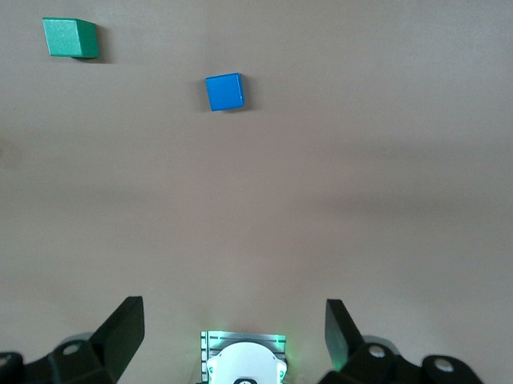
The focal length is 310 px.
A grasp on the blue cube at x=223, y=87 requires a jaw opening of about 5.2 centimeters.
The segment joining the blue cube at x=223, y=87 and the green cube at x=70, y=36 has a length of 22.8 centimeters.
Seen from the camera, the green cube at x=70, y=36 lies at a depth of 43.9 centimeters.
